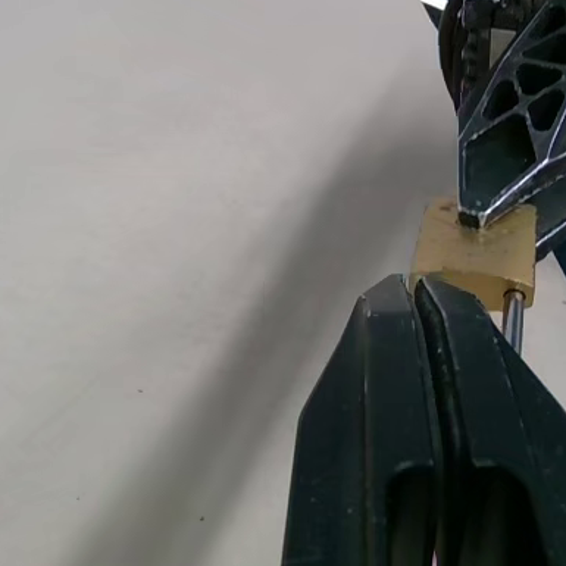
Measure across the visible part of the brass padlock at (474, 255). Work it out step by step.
Real span ≈ 2.2 cm
Endpoints: (415, 251), (535, 260)
Apparent span = √((535 − 415)² + (260 − 251)²) = 120 px
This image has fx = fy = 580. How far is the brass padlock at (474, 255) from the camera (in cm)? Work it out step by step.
Depth = focal length × real span / apparent span = 580 × 2.2 / 120 = 10.6 cm
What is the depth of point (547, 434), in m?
0.06
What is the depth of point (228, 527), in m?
0.17
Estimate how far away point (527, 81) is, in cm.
12.2
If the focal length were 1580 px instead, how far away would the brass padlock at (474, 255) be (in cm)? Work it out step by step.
Depth = focal length × real span / apparent span = 1580 × 2.2 / 120 = 29.0 cm
